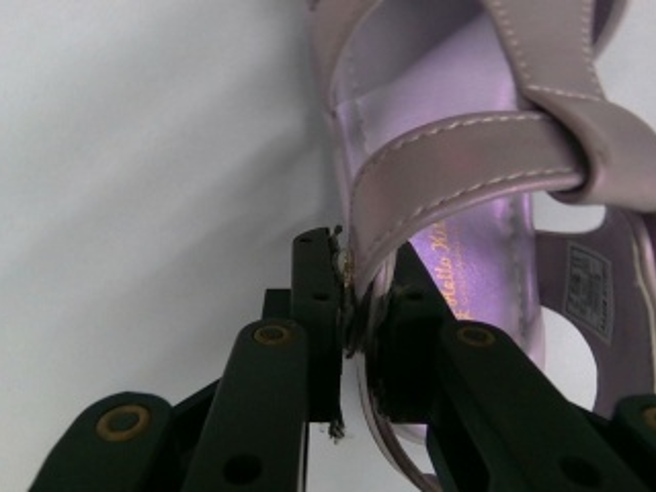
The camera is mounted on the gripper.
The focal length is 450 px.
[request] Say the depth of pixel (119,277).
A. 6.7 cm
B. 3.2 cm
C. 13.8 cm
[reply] C
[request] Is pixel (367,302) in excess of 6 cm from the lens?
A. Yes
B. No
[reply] A
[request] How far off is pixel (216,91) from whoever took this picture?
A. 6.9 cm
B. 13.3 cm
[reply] B
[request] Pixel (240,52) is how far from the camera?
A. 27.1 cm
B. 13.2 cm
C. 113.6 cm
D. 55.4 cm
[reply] B
